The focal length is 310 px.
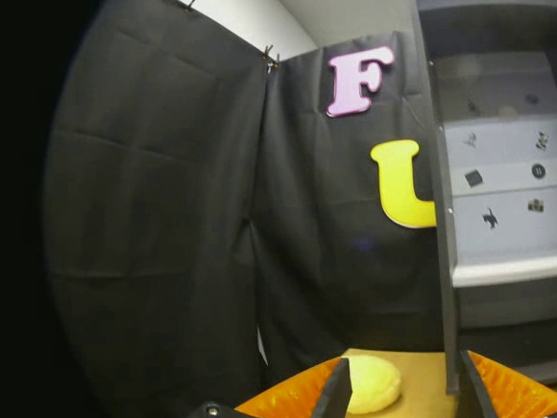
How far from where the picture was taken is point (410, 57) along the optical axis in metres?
0.95

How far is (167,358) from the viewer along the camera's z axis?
84.9cm

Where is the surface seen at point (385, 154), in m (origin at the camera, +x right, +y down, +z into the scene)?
(0.333, -0.201, 0.915)

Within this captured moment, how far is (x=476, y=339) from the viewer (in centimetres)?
50.4

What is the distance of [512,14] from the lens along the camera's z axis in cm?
37.2

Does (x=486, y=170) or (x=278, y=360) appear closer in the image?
(x=486, y=170)

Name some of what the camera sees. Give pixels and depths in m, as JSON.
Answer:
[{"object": "dark cabinet", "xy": [526, 196], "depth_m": 0.523}]

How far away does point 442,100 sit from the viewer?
652mm

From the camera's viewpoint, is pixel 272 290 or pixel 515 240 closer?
pixel 515 240

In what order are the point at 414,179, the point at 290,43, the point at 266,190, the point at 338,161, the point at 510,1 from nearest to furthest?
the point at 510,1 → the point at 414,179 → the point at 338,161 → the point at 266,190 → the point at 290,43

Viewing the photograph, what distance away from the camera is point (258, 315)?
1133 millimetres

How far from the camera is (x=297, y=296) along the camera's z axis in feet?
3.54

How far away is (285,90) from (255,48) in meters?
0.42

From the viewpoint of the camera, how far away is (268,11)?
2.16m

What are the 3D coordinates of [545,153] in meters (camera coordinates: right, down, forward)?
(0.603, -0.159, 0.496)

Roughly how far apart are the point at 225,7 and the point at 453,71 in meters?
1.89

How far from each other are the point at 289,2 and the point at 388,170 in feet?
8.40

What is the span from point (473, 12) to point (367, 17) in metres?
2.59
